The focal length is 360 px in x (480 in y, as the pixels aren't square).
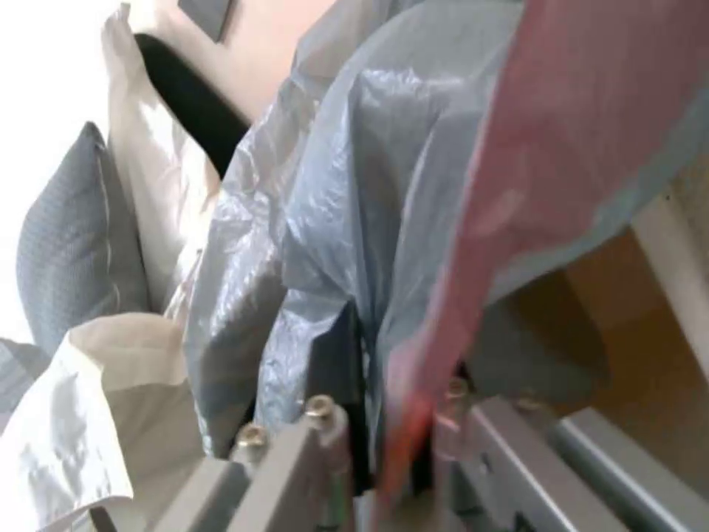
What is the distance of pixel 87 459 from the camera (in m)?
0.36

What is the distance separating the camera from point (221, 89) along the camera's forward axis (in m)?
0.80

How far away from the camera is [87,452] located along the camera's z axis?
0.36m

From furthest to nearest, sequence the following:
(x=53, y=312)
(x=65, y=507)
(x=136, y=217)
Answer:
1. (x=136, y=217)
2. (x=53, y=312)
3. (x=65, y=507)

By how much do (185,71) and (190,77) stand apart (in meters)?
0.01

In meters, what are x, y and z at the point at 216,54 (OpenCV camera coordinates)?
(-0.290, -0.337, 0.750)

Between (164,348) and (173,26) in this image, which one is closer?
(164,348)

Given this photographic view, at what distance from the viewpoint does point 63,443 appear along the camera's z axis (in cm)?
35.9

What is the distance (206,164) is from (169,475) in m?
0.45

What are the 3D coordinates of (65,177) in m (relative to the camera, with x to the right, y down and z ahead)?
(-0.519, -0.122, 0.637)

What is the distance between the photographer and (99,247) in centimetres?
61.3

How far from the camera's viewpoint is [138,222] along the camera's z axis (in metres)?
0.70

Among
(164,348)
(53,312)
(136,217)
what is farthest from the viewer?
(136,217)

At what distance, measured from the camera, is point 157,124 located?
71.4cm

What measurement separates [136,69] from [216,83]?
0.15 metres

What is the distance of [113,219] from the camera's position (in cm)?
65.2

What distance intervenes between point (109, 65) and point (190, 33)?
15.9 cm

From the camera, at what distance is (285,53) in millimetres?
716

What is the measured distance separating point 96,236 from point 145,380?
0.32 metres

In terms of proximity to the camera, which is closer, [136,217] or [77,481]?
[77,481]

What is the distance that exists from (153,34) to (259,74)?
0.779ft

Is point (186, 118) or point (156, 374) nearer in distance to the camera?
point (156, 374)

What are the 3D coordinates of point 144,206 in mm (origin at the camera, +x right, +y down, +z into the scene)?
(-413, -91, 701)
